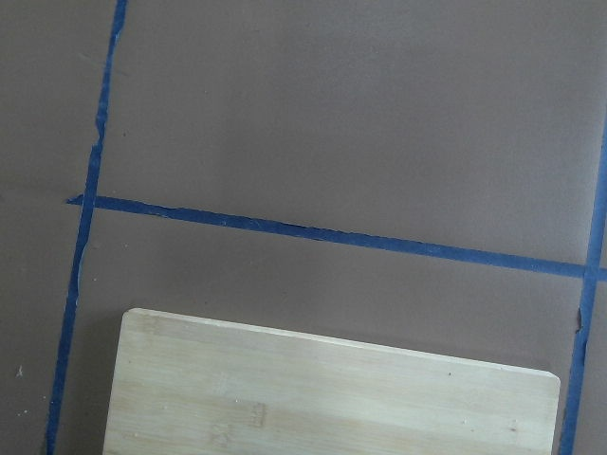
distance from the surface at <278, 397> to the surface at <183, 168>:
197 millimetres
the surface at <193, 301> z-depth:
356 millimetres
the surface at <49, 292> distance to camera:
362 millimetres
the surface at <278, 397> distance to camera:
334 millimetres
